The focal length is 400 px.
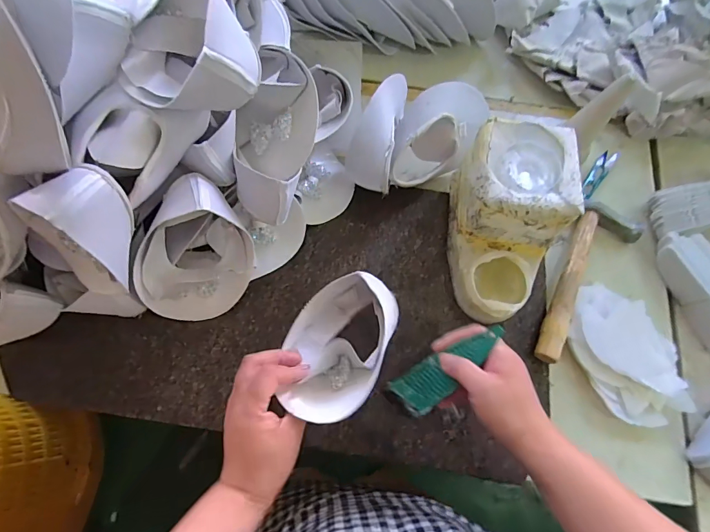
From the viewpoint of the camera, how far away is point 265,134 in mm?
426

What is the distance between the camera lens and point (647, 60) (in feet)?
1.94

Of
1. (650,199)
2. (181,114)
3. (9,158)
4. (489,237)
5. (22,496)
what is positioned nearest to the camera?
(9,158)

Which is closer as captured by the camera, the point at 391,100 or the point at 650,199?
the point at 391,100

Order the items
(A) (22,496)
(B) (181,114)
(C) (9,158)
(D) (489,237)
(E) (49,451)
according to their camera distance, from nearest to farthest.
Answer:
(C) (9,158)
(B) (181,114)
(D) (489,237)
(A) (22,496)
(E) (49,451)

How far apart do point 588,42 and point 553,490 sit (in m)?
0.65

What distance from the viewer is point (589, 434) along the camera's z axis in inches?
18.55

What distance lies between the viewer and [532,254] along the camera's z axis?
0.48m

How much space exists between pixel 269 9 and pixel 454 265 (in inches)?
13.72

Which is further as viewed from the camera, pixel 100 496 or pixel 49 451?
pixel 100 496

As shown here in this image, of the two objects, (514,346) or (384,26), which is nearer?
(514,346)

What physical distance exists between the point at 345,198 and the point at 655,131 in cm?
44.2

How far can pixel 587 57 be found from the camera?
2.033 ft

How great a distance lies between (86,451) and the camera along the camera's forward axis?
1.05 meters

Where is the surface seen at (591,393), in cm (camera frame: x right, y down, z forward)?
(27.7, 15.0, 48.0)

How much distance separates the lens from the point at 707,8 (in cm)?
68.8

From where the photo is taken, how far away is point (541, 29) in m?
0.63

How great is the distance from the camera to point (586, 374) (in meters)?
0.48

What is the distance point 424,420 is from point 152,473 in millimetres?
1056

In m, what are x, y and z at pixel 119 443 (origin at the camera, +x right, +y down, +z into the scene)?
(-0.674, 0.508, 1.120)

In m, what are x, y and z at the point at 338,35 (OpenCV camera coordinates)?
(-0.025, -0.354, 0.611)

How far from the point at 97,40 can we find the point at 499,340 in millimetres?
453

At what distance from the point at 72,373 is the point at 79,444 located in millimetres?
797
